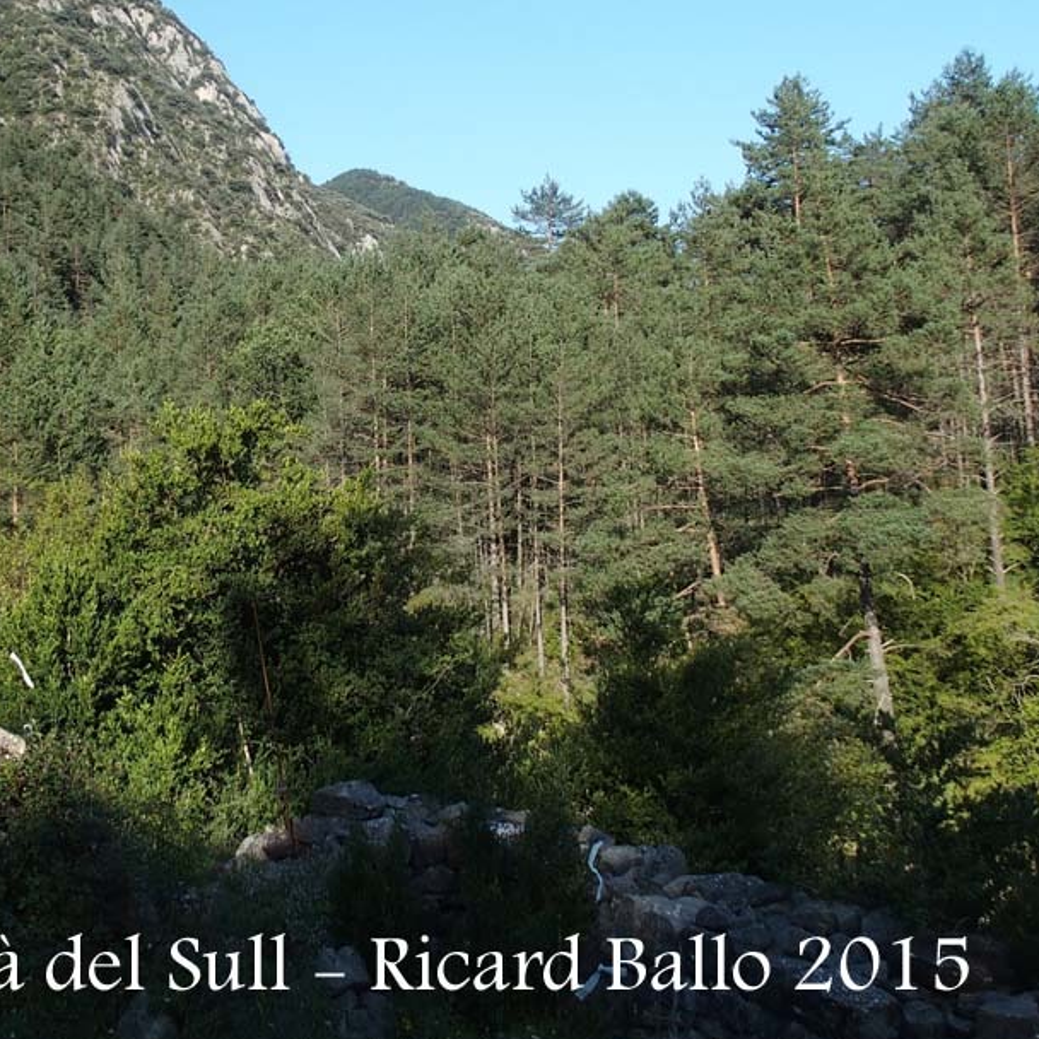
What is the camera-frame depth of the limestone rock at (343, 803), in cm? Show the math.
Edges: (311, 798), (387, 803)
Physical size across the line of sight ≈ 35.3 cm
Size in pixels = √((387 - 311)² + (803 - 798)²) = 76 px
Focal length ≈ 1660 px
Distance from the camera = focal length · physical size / size in pixels = 1660 · 35.3 / 76 = 771.0 cm
